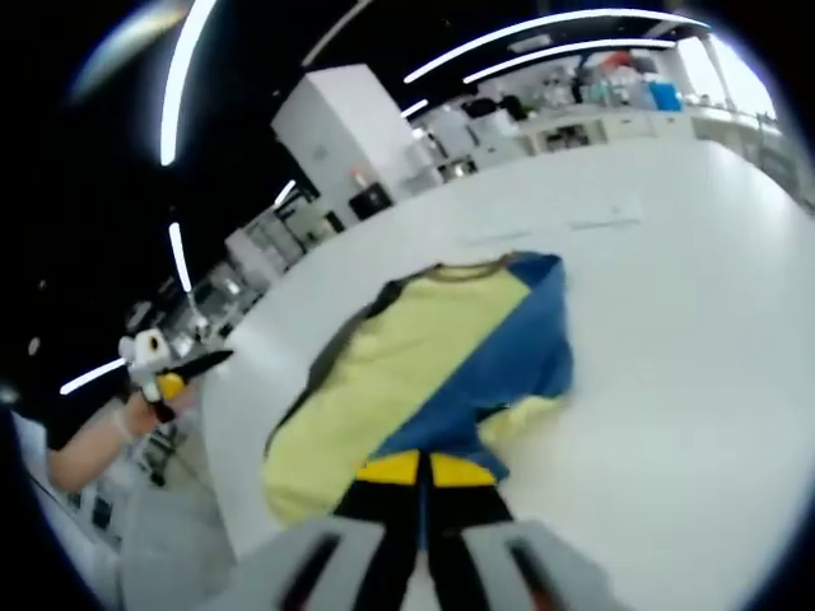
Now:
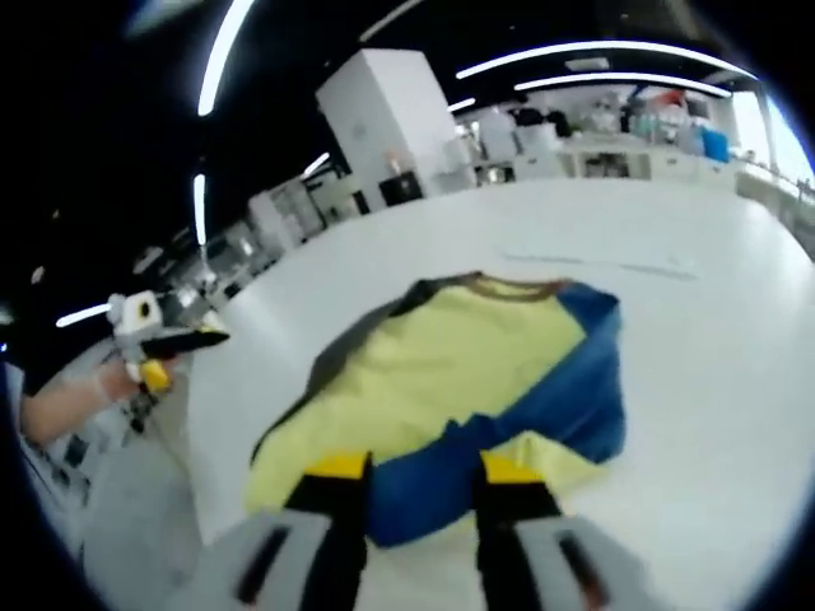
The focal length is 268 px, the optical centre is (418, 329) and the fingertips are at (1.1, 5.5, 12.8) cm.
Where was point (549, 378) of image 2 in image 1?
[494, 336]
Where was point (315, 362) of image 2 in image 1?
[309, 370]
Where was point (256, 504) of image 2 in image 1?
[272, 488]
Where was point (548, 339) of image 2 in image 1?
[498, 304]
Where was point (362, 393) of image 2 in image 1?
[350, 383]
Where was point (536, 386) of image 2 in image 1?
[483, 344]
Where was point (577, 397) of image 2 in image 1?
[523, 347]
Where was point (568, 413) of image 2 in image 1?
[516, 361]
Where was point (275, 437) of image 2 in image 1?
[282, 432]
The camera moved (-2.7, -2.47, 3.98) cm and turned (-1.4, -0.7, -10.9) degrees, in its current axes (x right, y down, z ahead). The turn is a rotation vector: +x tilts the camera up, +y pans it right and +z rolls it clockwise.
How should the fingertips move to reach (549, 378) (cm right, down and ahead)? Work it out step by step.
Same point in image 1: (494, 336)
Lens distortion: too large to triangulate
Estimated depth ≈ 17.1 cm
Right of the camera ≈ 9.2 cm
Down from the camera ≈ 3.5 cm
Offset = (right, down, depth) - fingertips = (9.2, 3.5, 17.1) - (1.1, 5.5, 12.8) = (8.1, -2.0, 4.3) cm
Would closing now pinch that exact spot? no
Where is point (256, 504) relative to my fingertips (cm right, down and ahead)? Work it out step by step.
Same point in image 1: (272, 488)
Lens distortion: too large to triangulate
Estimated depth ≈ 14.6 cm
Right of the camera ≈ -12.6 cm
Down from the camera ≈ 13.6 cm
Offset = (right, down, depth) - fingertips = (-12.6, 13.6, 14.6) - (1.1, 5.5, 12.8) = (-13.7, 8.1, 1.8) cm
Would closing now pinch that exact spot? no
